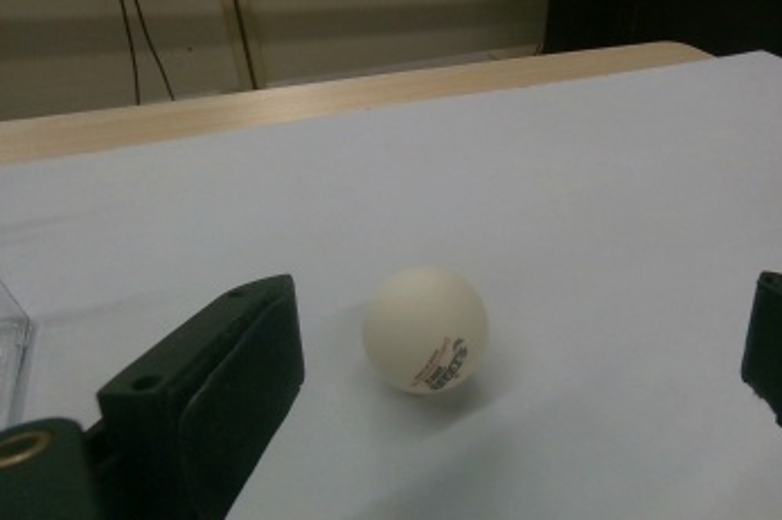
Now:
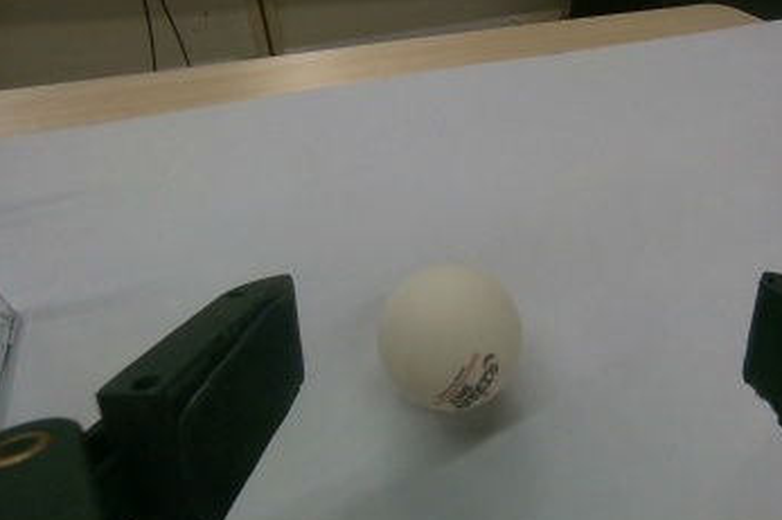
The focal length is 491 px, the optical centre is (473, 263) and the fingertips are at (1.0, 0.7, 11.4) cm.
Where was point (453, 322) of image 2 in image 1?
[428, 314]
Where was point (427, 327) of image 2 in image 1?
[405, 318]
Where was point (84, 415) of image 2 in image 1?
[86, 415]
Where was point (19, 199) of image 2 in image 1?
[25, 219]
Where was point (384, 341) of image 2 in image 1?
[368, 337]
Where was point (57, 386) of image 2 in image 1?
[70, 385]
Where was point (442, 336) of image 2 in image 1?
[419, 325]
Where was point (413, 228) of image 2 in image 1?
[394, 242]
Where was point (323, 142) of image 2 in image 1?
[309, 167]
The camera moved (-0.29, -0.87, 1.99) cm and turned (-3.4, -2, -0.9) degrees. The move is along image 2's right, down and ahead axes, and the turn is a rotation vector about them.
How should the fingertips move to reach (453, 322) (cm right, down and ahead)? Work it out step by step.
Match in image 1: (428, 314)
Lens distortion: small
With the camera's turn undone = (428, 314) rotated by (3.4, 2, 0.9) degrees = (445, 284)
Disparity in y = 284 - 322 = -38 px
Pixels from centre = 284 - 263 = 21 px
Depth = (focal length · move down - pixels from centre · move ahead) / disparity = (491 · (-0.87) - 21 · 1.99) / (-38) = (-427.17 - 41.79) / (-38) = -468.96 / (-38) = 12.3 cm
Right of the camera = (x - centre x) · depth / focal length = (453 - 473) · 12.3 / 491 = -0.5 cm
Down from the camera = (y - centre y) · depth / focal length = (322 - 263) · 12.3 / 491 = 1.5 cm
From the fingertips = (right, down, depth) - fingertips = (-0.5, 1.5, 12.3) - (1.0, 0.7, 11.4) = (-1.5, 0.8, 0.9) cm
Would the fingertips close on that exact spot? maybe
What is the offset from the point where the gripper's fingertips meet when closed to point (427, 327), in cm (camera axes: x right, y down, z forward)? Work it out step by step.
Match in image 1: (405, 318)
Lens distortion: small
With the camera's turn undone = (405, 318) rotated by (3.4, 2, 0.9) degrees = (422, 288)
Disparity in y = 288 - 327 = -39 px
Pixels from centre = 288 - 263 = 25 px
Depth = (focal length · move down - pixels from centre · move ahead) / disparity = (491 · (-0.87) - 25 · 1.99) / (-39) = (-427.17 - 49.75) / (-39) = -476.92 / (-39) = 12.2 cm
Right of the camera = (x - centre x) · depth / focal length = (427 - 473) · 12.2 / 491 = -1.1 cm
Down from the camera = (y - centre y) · depth / focal length = (327 - 263) · 12.2 / 491 = 1.6 cm
From the fingertips = (right, down, depth) - fingertips = (-1.1, 1.6, 12.2) - (1.0, 0.7, 11.4) = (-2.1, 0.9, 0.8) cm
Would the fingertips close on that exact spot? maybe
